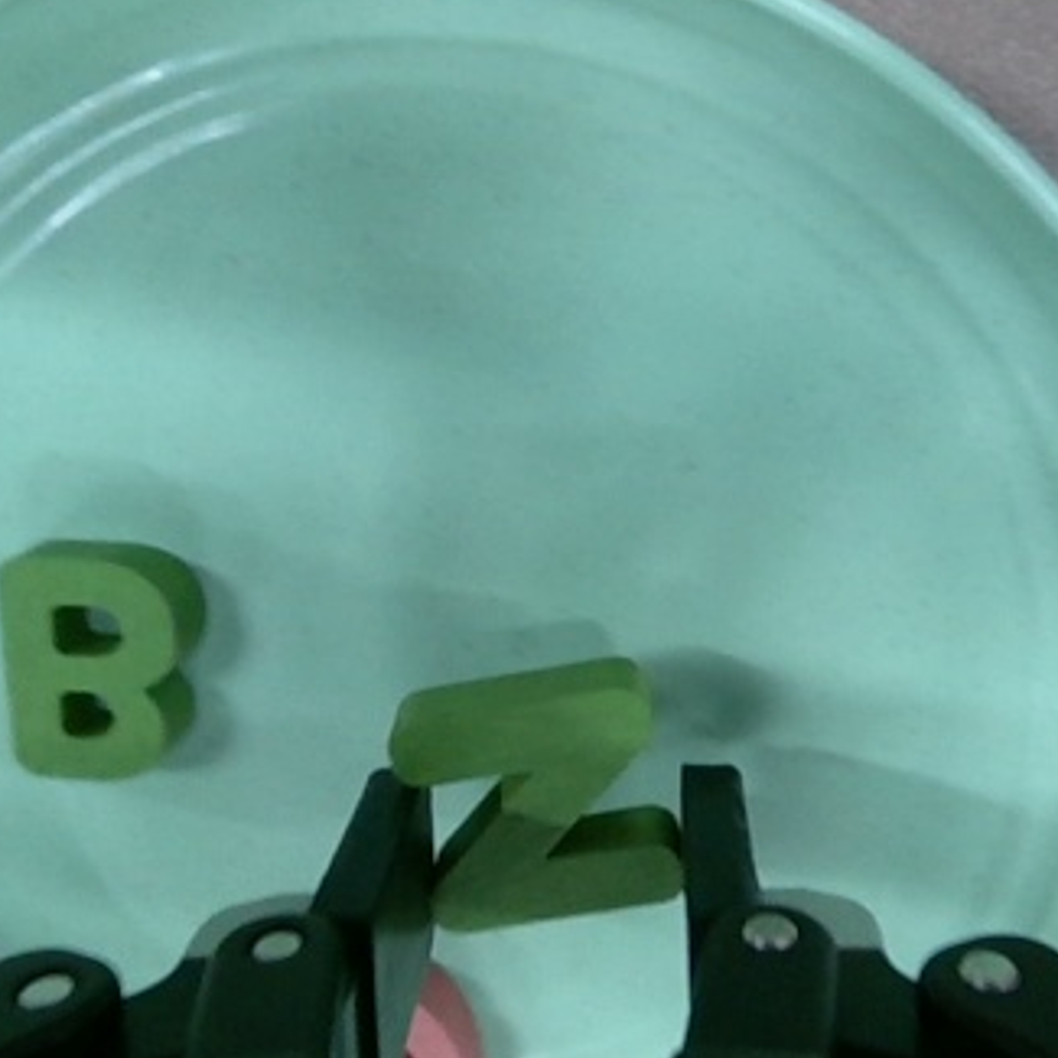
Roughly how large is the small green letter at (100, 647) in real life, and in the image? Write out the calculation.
Physical span ≈ 3.1 cm
Edge pixels: (100, 545), (100, 776)
Apparent span = 776 - 545 = 231 px
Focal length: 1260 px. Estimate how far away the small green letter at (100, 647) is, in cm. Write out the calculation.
Depth = focal length × physical span / apparent span = 1260 × 3.1 / 231 = 16.9 cm
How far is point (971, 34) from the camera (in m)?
0.148
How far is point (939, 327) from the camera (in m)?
0.147
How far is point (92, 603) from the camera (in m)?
0.160
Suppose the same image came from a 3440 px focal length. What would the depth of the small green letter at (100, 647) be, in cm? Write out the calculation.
Depth = focal length × physical span / apparent span = 3440 × 3.1 / 231 = 46.2 cm
